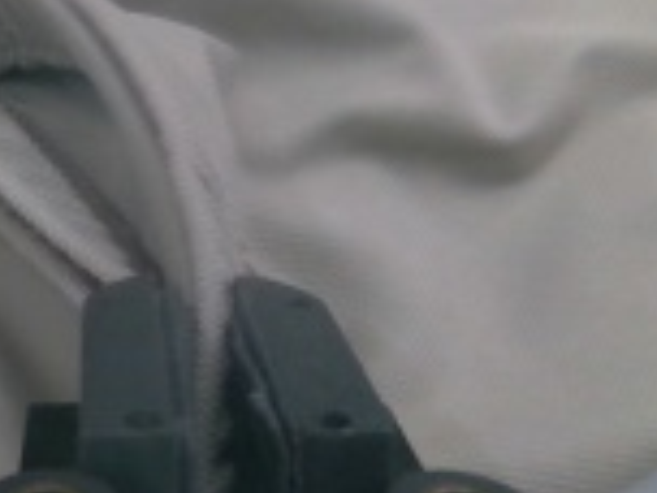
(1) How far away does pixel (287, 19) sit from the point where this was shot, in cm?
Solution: Close to 18.4 centimetres.
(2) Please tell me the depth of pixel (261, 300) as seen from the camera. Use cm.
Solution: 9.6 centimetres, roughly.
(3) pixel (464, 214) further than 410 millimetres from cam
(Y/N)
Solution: N
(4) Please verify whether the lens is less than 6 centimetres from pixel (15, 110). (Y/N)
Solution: N
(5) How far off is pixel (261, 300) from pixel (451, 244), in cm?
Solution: The distance is about 7.1 centimetres.
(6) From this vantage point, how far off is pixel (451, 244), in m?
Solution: About 0.162 metres from the camera.
